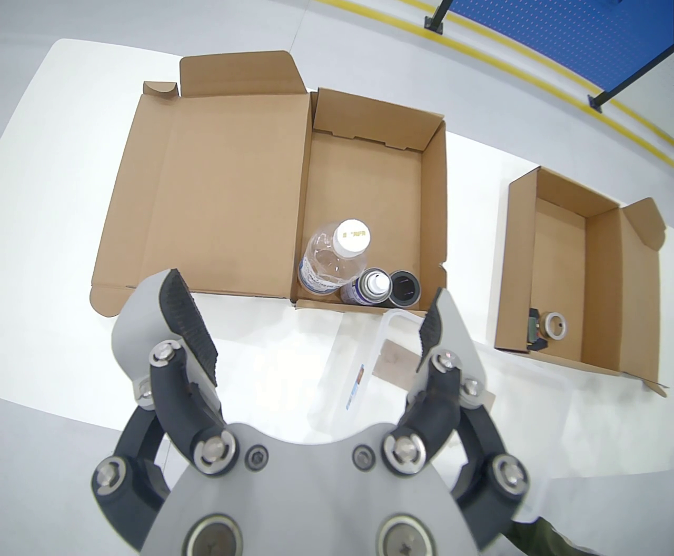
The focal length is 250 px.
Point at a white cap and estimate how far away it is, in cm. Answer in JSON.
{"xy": [349, 240], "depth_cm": 21.3}
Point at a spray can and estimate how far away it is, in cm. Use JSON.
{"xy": [370, 288], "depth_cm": 29.5}
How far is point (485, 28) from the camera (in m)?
1.599
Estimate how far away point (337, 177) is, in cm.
42.0
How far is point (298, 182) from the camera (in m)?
0.344
